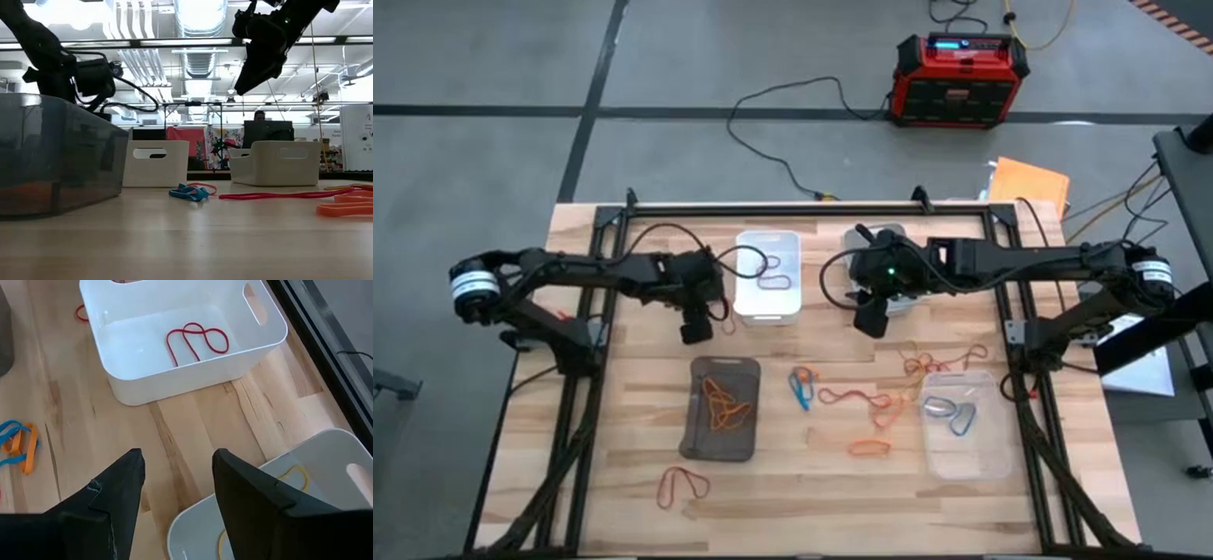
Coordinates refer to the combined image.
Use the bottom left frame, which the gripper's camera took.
Q: Work out how far the gripper fingertips are from the light grey basket at (330,466). Use meters. A rough figure will do. Reply in plain English.
A: Distance is 0.23 m.
